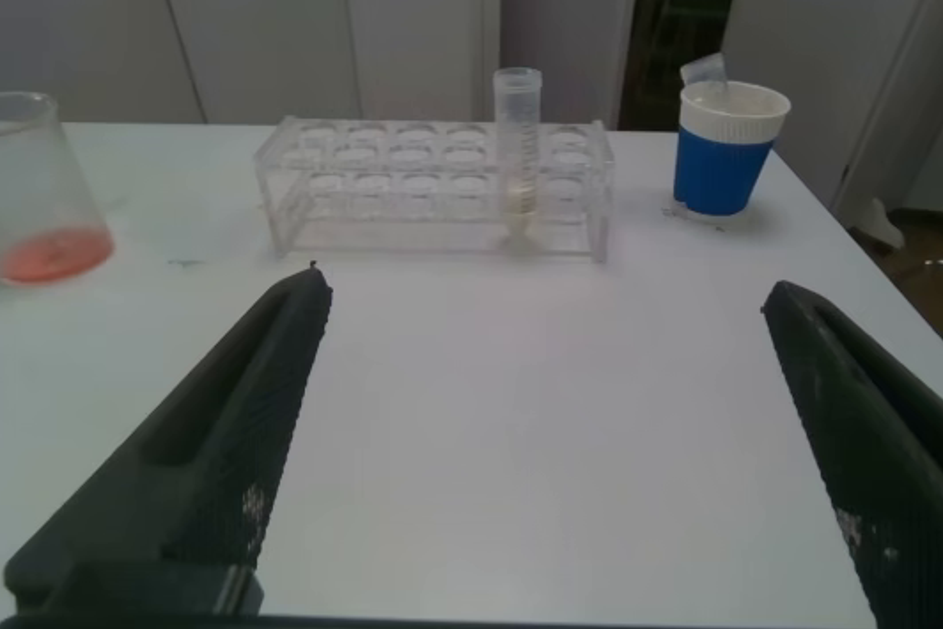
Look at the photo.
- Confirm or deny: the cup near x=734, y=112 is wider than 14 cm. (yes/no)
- no
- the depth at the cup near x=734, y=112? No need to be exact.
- about 0.43 m
